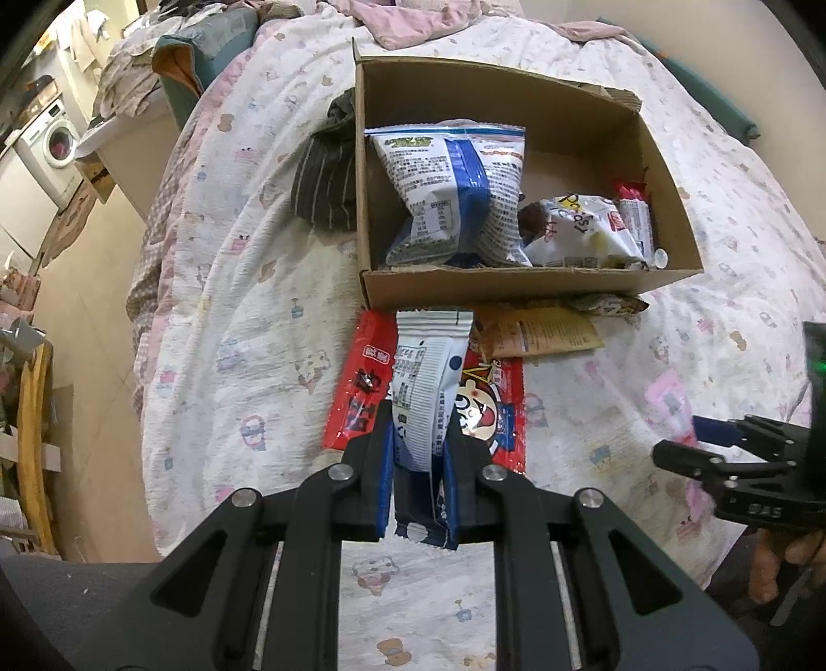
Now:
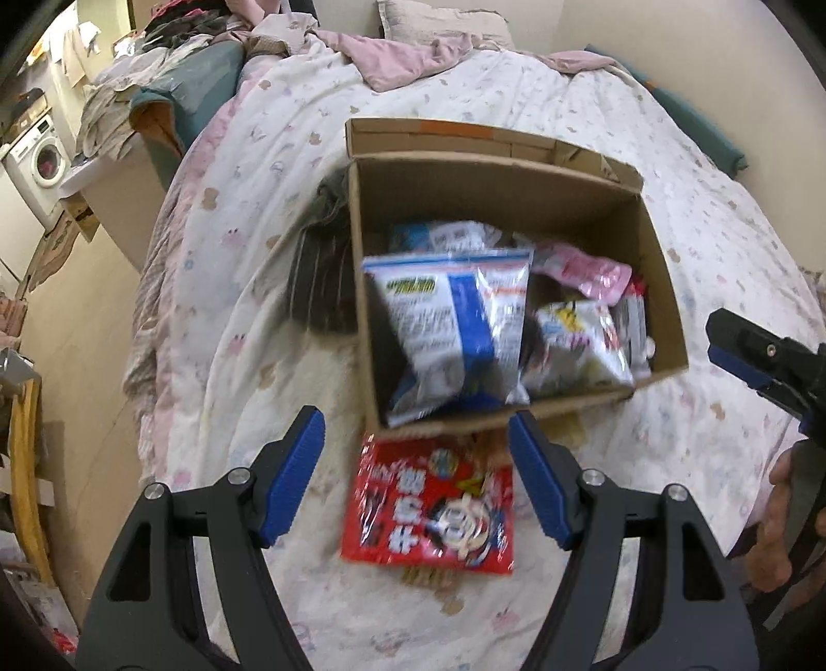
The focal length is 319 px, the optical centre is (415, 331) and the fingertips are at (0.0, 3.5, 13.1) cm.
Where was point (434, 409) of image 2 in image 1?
[430, 258]
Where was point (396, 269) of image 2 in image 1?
[395, 133]
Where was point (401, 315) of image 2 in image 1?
[396, 162]
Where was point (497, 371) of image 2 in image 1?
[495, 218]
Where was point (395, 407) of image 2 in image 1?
[390, 257]
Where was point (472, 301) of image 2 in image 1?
[468, 158]
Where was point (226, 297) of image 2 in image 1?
[234, 206]
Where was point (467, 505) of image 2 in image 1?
[471, 393]
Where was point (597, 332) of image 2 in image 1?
[601, 216]
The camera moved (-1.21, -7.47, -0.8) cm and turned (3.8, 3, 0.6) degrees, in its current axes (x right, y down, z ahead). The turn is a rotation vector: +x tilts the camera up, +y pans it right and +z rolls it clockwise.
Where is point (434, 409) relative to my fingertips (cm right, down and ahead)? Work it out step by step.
Same point in image 1: (430, 258)
Lens distortion: small
Corrected for the turn = (430, 258) rotated by (-3.8, -3, -0.6) degrees = (413, 280)
Disparity in y = 280 - 409 = -129 px
Pixels from centre = 280 - 331 = -51 px
Depth = (focal length * move down - pixels from centre * move ahead) / disparity = (319 * (-7.47) - (-51) * (-0.8)) / (-129) = (-2382.93 - 40.8) / (-129) = -2423.73 / (-129) = 18.8 cm
Right of the camera = (x - centre x) * depth / focal length = (434 - 415) * 18.8 / 319 = 1.1 cm
Down from the camera = (y - centre y) * depth / focal length = (409 - 331) * 18.8 / 319 = 4.6 cm
From the fingertips = (right, down, depth) - fingertips = (1.1, 4.6, 18.8) - (0.0, 3.5, 13.1) = (1.1, 1.1, 5.7) cm
Would the fingertips close on that exact spot? no
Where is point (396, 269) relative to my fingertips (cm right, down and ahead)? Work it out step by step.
Same point in image 1: (395, 133)
Lens distortion: too large to triangulate
Estimated depth ~ 18.8 cm
Right of the camera = (x - centre x) * depth / focal length = (396 - 415) * 18.8 / 319 = -1.1 cm
Down from the camera = (y - centre y) * depth / focal length = (269 - 331) * 18.8 / 319 = -3.7 cm
From the fingertips = (right, down, depth) - fingertips = (-1.1, -3.7, 18.8) - (0.0, 3.5, 13.1) = (-1.1, -7.2, 5.7) cm
Would the fingertips close on that exact spot? no
